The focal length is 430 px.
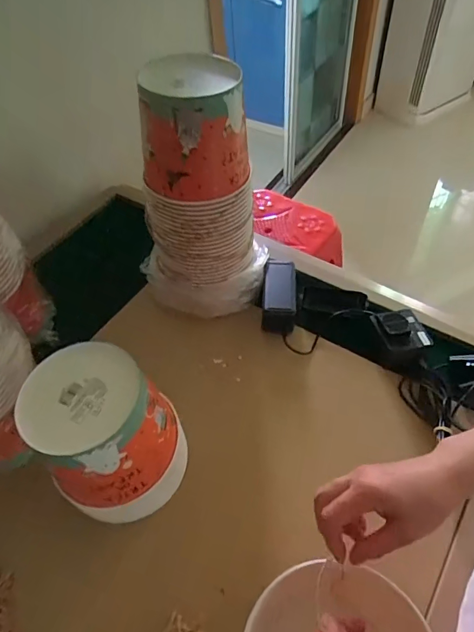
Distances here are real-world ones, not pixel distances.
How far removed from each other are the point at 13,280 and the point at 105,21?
0.839m

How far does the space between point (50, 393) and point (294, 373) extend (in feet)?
1.166

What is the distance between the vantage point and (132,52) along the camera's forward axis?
117.4cm

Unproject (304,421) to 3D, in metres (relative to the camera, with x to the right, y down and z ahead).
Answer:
(0.100, 0.156, 0.636)

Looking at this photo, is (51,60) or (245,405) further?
(51,60)

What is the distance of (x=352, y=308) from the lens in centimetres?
71.9

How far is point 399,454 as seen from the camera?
59.8cm

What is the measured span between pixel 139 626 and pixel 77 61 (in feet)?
4.275

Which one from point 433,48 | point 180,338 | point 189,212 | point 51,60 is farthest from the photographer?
point 433,48

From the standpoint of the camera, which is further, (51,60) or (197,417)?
(51,60)

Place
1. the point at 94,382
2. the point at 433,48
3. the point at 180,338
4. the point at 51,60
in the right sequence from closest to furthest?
the point at 94,382 → the point at 180,338 → the point at 51,60 → the point at 433,48

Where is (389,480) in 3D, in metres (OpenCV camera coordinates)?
(0.128, 0.138, 0.365)

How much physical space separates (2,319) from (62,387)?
0.129 m

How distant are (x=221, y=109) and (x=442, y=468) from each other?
45.4 centimetres

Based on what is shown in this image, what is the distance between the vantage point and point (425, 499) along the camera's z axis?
35.5 cm

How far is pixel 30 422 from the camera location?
1.427 feet

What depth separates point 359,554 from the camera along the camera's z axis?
0.368 meters

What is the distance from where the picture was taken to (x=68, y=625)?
1.841ft

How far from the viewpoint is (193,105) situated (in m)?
0.508

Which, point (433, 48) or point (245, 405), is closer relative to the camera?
point (245, 405)

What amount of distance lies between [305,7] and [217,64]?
1.725m

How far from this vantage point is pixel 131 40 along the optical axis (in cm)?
115.6

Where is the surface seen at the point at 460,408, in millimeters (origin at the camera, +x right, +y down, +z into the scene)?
(310, 128, 600)
